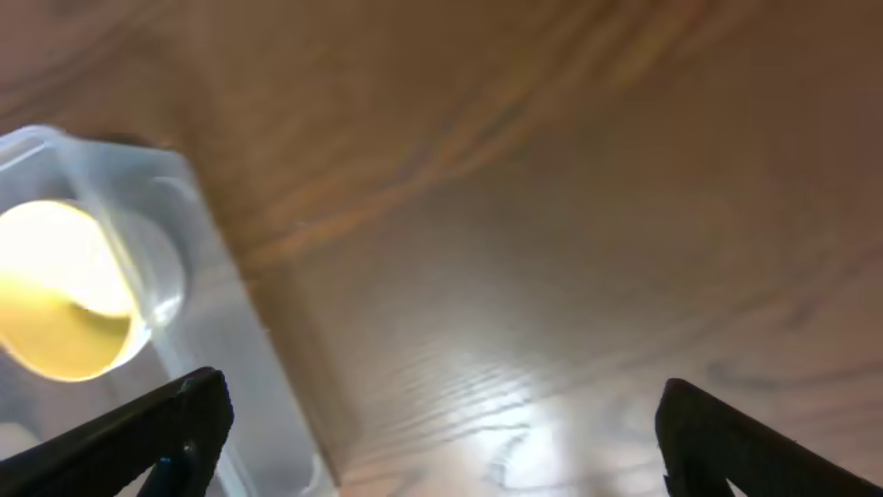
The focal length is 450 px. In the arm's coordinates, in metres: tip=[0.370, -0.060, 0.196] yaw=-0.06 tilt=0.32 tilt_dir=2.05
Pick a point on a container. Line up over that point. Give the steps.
Container: pixel (243, 387)
Where the gripper would land: (492, 252)
Error right in the image ≈ -0.192 m
Error up in the image ≈ -0.114 m
Image right, in the arm's axes = (cos(yaw), sin(yaw)) = (cos(-0.06), sin(-0.06)) = (0.998, -0.060)
Image up, in the arm's axes = (-sin(yaw), cos(yaw)) = (0.060, 0.998)
Move = error right · image right + error up · image up = -0.192 · (0.998, -0.060) + (-0.114) · (0.060, 0.998) = (-0.198, -0.102) m
New position = tip + move = (0.370, -0.060) + (-0.198, -0.102) = (0.172, -0.162) m
Length of the move = √((-0.198)² + (-0.102)²) = 0.223 m
Lined up already (within 0.02 m)? 0.223 ≥ 0.02, so no
